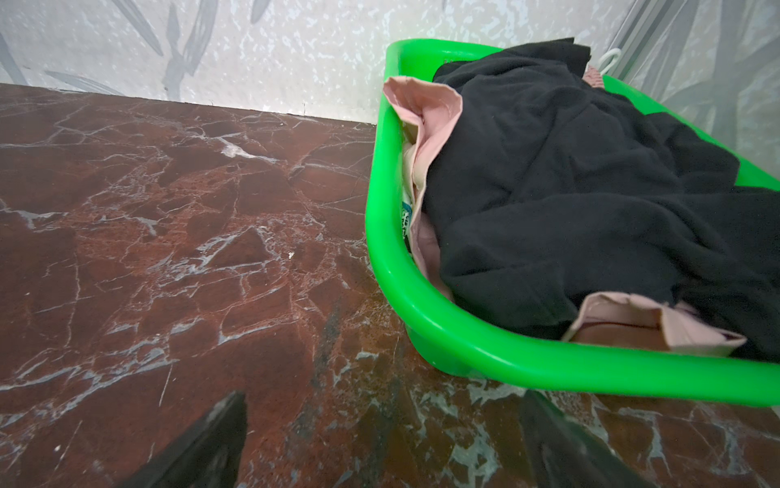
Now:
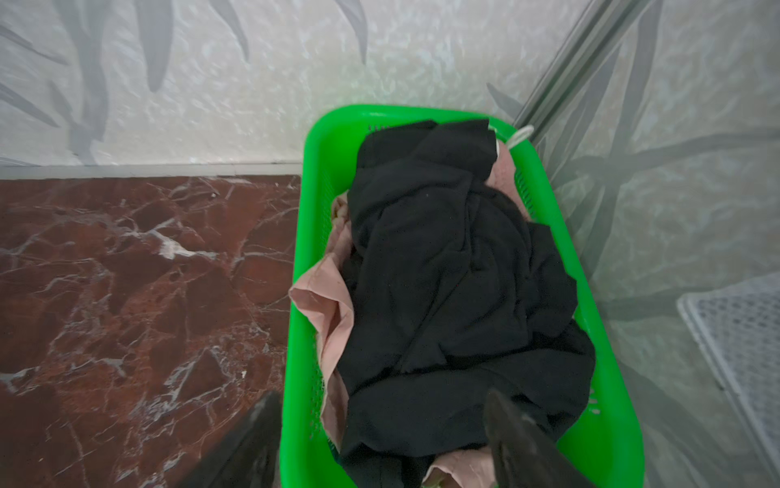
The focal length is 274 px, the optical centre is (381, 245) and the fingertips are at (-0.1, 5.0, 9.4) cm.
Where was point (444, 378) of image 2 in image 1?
[582, 197]
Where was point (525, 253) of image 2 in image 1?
[648, 122]
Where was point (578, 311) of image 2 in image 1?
[742, 177]
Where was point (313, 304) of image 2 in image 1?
[406, 100]
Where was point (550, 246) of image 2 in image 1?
[677, 121]
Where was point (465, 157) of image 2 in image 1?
[558, 52]
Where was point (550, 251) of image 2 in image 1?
[679, 123]
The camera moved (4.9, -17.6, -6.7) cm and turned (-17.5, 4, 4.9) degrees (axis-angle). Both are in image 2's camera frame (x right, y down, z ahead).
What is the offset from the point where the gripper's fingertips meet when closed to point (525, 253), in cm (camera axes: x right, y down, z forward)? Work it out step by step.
In image 1: (648, 122)
Lens distortion: small
With the camera's turn undone = (648, 122) rotated by (17.5, -4, -4.9) degrees = (650, -12)
Disparity in y = -12 - 253 = -265 px
Pixels from centre = -12 - 245 = -257 px
Depth = (focal length · move down - pixels from centre · move ahead) / disparity = (274 · (-17.6) - (-257) · (-6.7)) / (-265) = (-4822.4 - 1721.9) / (-265) = -6544.3 / (-265) = 24.7 cm
Right of the camera = (x - centre x) · depth / focal length = (525 - 381) · 24.7 / 274 = 13.0 cm
Down from the camera = (y - centre y) · depth / focal length = (253 - 245) · 24.7 / 274 = 0.7 cm
Offset = (right, down, depth) - fingertips = (13.0, 0.7, 24.7) - (-0.1, 5.0, 9.4) = (13.1, -4.3, 15.3) cm
Between the fingers? no
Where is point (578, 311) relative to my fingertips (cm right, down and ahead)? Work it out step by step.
In image 1: (742, 177)
Lens distortion: small
With the camera's turn undone = (742, 177) rotated by (17.5, -4, -4.9) degrees = (730, 55)
Disparity in y = 55 - 311 = -256 px
Pixels from centre = 55 - 245 = -190 px
Depth = (focal length · move down - pixels from centre · move ahead) / disparity = (274 · (-17.6) - (-190) · (-6.7)) / (-256) = (-4822.4 - 1273) / (-256) = -6095.4 / (-256) = 23.8 cm
Right of the camera ≈ 17.3 cm
Down from the camera ≈ 5.4 cm
Offset = (right, down, depth) - fingertips = (17.3, 5.4, 23.8) - (-0.1, 5.0, 9.4) = (17.4, 0.4, 14.4) cm
Between the fingers? no
